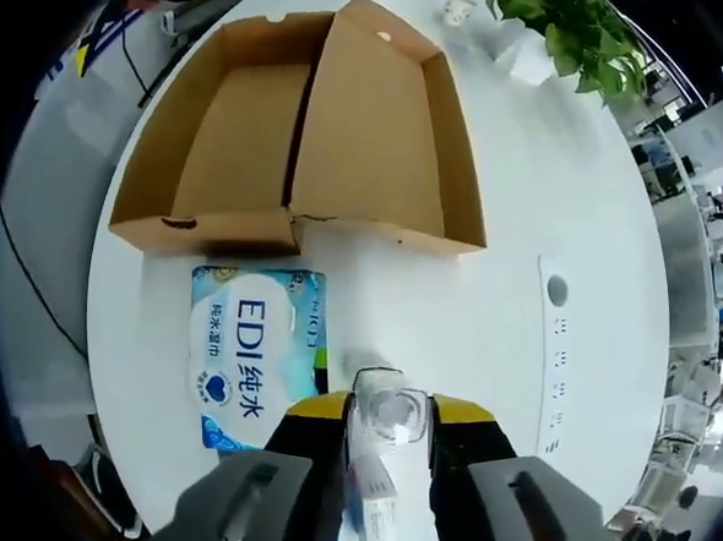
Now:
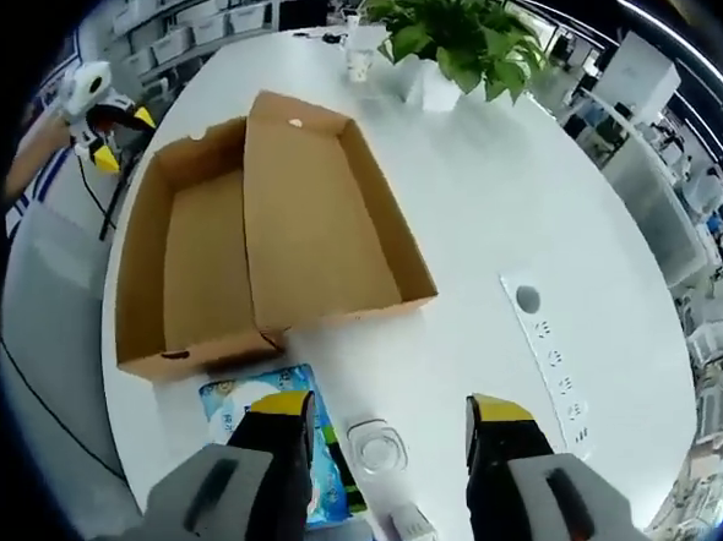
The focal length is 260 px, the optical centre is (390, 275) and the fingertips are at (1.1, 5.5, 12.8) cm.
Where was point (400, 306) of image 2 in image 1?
[450, 243]
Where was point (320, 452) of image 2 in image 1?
[306, 377]
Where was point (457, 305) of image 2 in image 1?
[494, 268]
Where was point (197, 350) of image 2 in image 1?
[207, 222]
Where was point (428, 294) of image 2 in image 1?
[476, 243]
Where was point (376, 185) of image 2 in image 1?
[452, 123]
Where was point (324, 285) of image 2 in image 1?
[375, 194]
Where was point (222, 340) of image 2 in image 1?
[240, 217]
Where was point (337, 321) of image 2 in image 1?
[377, 236]
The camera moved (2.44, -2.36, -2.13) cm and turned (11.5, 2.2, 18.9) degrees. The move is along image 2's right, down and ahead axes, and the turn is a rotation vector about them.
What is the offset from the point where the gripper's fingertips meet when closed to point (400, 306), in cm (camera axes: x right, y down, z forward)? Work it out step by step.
Match in image 1: (450, 243)
Lens distortion: small
With the camera's turn undone = (450, 243) rotated by (-11.5, -2.2, -18.9) degrees = (434, 279)
Shift in x = 434 - 400 = 34 px
Pixels from centre = 434 - 390 = 44 px
Depth = (focal length · move right - pixels from centre · move ahead) / shift = (260 · 2.44 - 44 · (-2.13)) / 34 = (634.4 - (-93.72)) / 34 = 728.12 / 34 = 21.4 cm
Right of the camera = (x - centre x) · depth / focal length = (400 - 390) · 21.4 / 260 = 0.8 cm
Down from the camera = (y - centre y) · depth / focal length = (306 - 275) · 21.4 / 260 = 2.6 cm
Offset = (right, down, depth) - fingertips = (0.8, 2.6, 21.4) - (1.1, 5.5, 12.8) = (-0.3, -2.9, 8.6) cm
Would the fingertips close on that exact spot? no
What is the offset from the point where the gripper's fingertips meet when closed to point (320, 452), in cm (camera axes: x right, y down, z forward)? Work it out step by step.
Match in image 1: (306, 377)
Lens distortion: too large to triangulate
Depth ≈ 16.6 cm
Right of the camera ≈ -5.6 cm
Down from the camera ≈ 14.1 cm
Offset = (right, down, depth) - fingertips = (-5.6, 14.1, 16.6) - (1.1, 5.5, 12.8) = (-6.7, 8.6, 3.8) cm
Would the fingertips close on that exact spot? no
